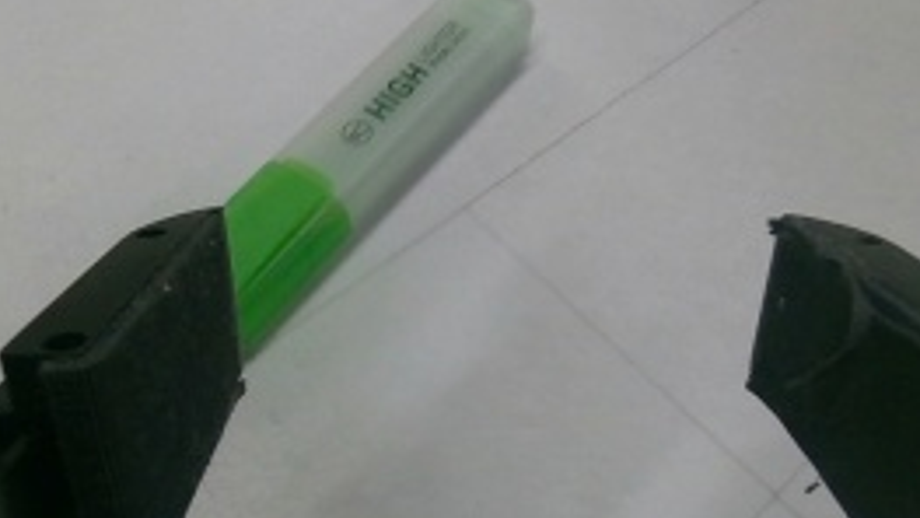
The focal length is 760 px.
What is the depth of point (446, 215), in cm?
17.8
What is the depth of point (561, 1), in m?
0.21
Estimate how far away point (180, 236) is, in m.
0.10
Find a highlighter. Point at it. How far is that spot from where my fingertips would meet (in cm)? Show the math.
Where the fingertips would meet: pixel (481, 300), depth ≈ 10.8 cm
Highlighter: pixel (383, 138), depth ≈ 17.2 cm
Forward = object depth - fingertip depth = 17.2 - 10.8 = 6.4 cm
Right of the fingertips ≈ -2.0 cm
Down from the fingertips ≈ -4.0 cm
Total distance = sqrt(forward^2 + right^2 + down^2) = sqrt(6.4^2 + (-2.0)^2 + (-4.0)^2) = 7.8 cm
